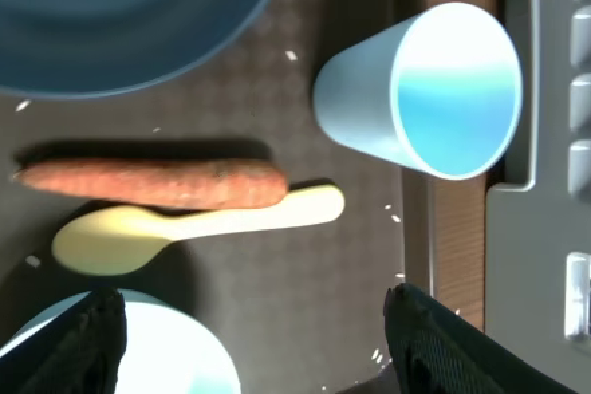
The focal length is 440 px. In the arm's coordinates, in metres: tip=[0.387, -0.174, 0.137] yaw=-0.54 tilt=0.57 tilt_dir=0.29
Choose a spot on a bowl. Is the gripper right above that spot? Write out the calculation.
Bowl: at (54, 4)
Going straight down, the gripper lands at: (145, 209)
Offset right in the image ≈ -0.040 m
Offset up in the image ≈ 0.095 m
Image right, in the arm's axes = (cos(yaw), sin(yaw)) = (cos(-0.54), sin(-0.54)) = (0.858, -0.514)
Image up, in the arm's axes = (-sin(yaw), cos(yaw)) = (0.514, 0.858)
Move = offset right × image right + offset up × image up = -0.040 × (0.858, -0.514) + 0.095 × (0.514, 0.858) = (0.015, 0.102) m
Target = tip + move = (0.387, -0.174) + (0.015, 0.102) = (0.402, -0.072) m
Length of the move = √(0.015² + 0.102²) = 0.103 m
Lined up (within 0.02 m)? 0.103 ≥ 0.02, so no
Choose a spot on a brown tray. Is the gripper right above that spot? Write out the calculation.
Brown tray: at (283, 288)
Going straight down, the gripper lands at: (145, 209)
Offset right in the image ≈ 0.081 m
Offset up in the image ≈ -0.054 m
Image right, in the arm's axes = (cos(yaw), sin(yaw)) = (cos(-0.54), sin(-0.54)) = (0.858, -0.514)
Image up, in the arm's axes = (-sin(yaw), cos(yaw)) = (0.514, 0.858)
Move = offset right × image right + offset up × image up = 0.081 × (0.858, -0.514) + (-0.054) × (0.514, 0.858) = (0.042, -0.088) m
Target = tip + move = (0.387, -0.174) + (0.042, -0.088) = (0.429, -0.262) m
Length of the move = √(0.042² + (-0.088)²) = 0.098 m
Lined up (within 0.02 m)? 0.098 ≥ 0.02, so no
